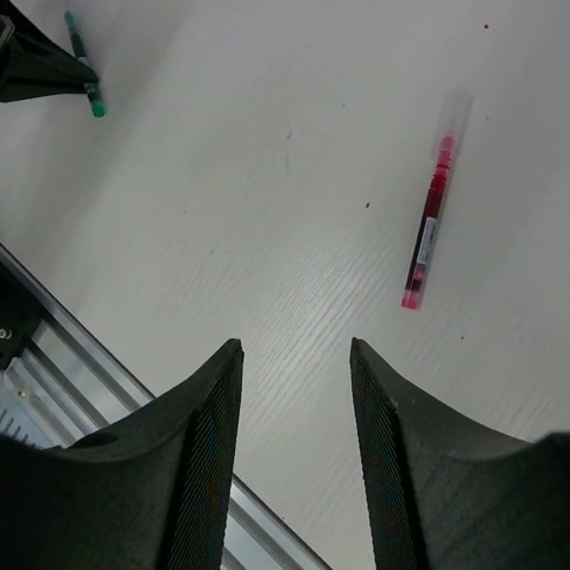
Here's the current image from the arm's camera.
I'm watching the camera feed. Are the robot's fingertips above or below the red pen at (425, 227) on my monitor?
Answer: below
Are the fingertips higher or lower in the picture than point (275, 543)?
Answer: higher
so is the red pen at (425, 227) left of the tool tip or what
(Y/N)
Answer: N
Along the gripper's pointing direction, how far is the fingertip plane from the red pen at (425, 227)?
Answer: 13.6 cm
